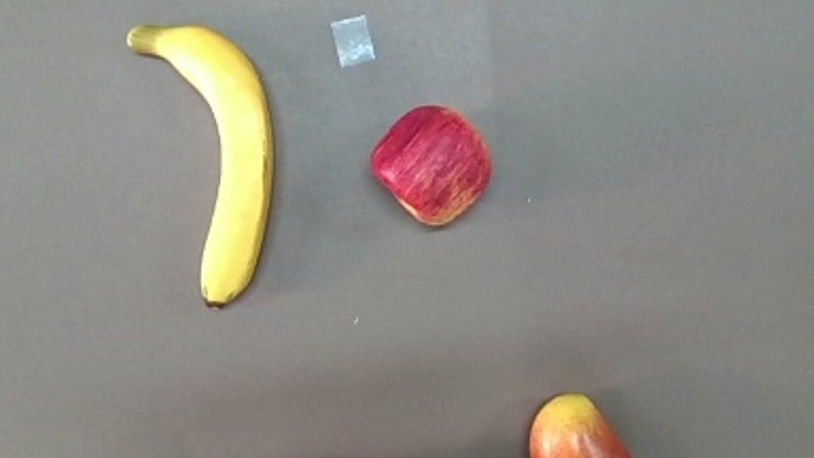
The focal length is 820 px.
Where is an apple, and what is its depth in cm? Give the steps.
Position in the image: (435, 164)
Endpoints: (395, 123), (473, 201)
Apparent span = sqrt((473 - 395)**2 + (201 - 123)**2) = 110 px
Actual span ~ 7.0 cm
Distance from the camera = focal length * actual span / apparent span = 820 * 7.0 / 110 = 52.2 cm
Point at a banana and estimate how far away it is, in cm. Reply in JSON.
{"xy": [213, 64], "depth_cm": 52.5}
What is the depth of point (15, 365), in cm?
59.1
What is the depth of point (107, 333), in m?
0.588
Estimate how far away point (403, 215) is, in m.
0.575
